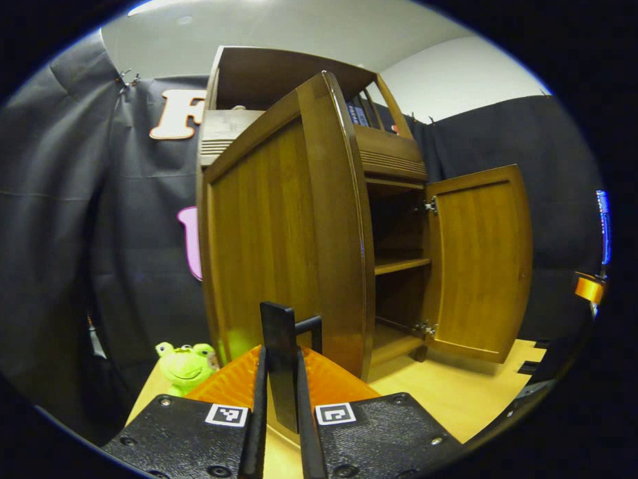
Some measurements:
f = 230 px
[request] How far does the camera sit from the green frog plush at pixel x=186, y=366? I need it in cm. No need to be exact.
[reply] 31 centimeters
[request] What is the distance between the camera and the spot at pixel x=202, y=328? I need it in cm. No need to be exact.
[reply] 59 centimeters
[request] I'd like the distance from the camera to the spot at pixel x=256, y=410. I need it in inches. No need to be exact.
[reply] 2 inches
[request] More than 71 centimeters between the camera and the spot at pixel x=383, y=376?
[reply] No
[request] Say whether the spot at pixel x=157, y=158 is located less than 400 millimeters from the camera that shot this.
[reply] No
